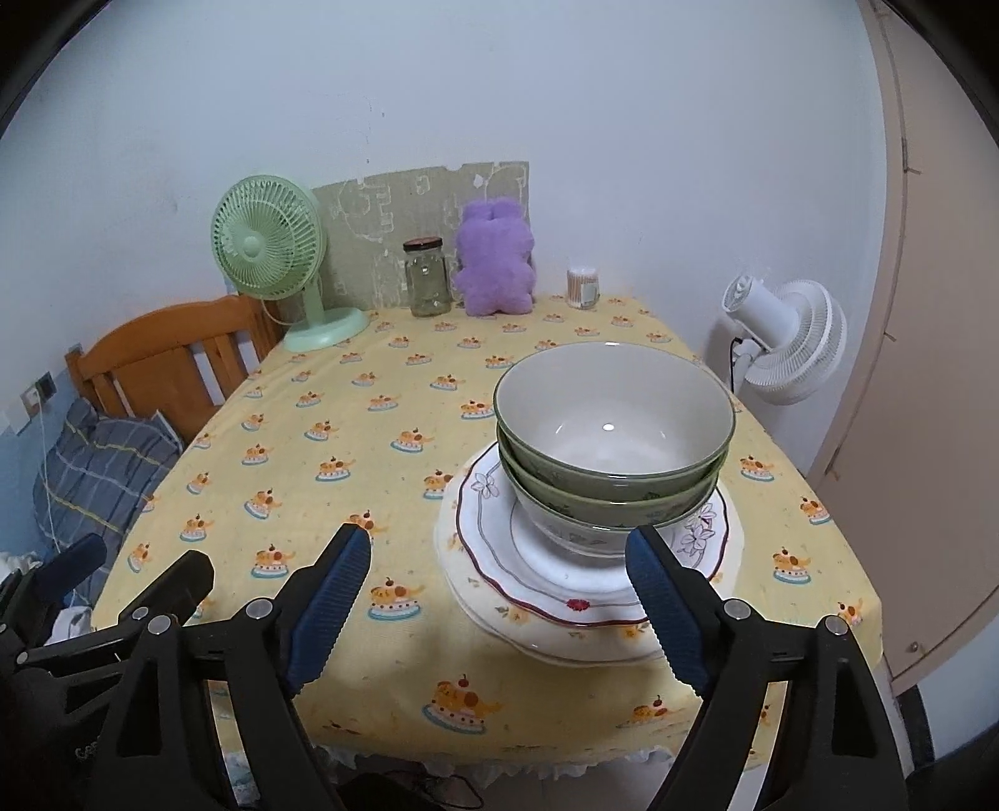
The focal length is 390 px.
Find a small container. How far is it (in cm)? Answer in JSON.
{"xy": [424, 257], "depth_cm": 61.8}
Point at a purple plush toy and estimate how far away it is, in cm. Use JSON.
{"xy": [494, 240], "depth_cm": 60.5}
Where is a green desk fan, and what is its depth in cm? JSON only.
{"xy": [268, 237], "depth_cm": 44.6}
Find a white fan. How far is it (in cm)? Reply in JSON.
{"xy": [796, 325], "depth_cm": 57.5}
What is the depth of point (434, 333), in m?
0.611
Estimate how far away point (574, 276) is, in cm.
64.6
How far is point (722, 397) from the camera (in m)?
0.175
